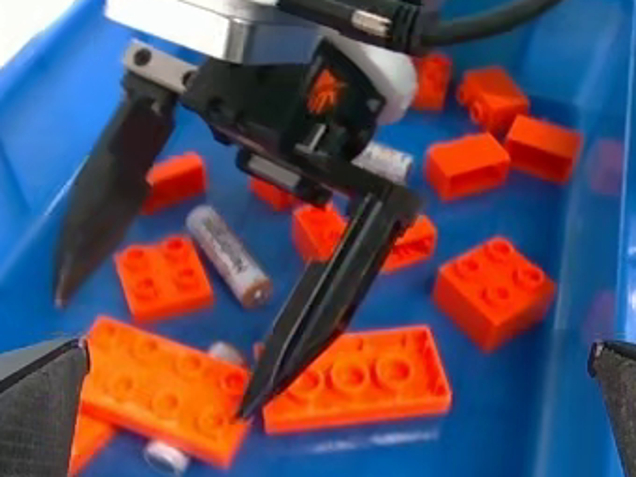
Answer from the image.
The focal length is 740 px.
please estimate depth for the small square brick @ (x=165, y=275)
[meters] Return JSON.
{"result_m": 0.264}

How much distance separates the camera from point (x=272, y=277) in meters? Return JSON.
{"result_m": 0.277}

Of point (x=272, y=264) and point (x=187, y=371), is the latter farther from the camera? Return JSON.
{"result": false}

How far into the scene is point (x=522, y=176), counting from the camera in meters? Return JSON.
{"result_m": 0.321}

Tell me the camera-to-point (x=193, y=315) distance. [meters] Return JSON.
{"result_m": 0.262}

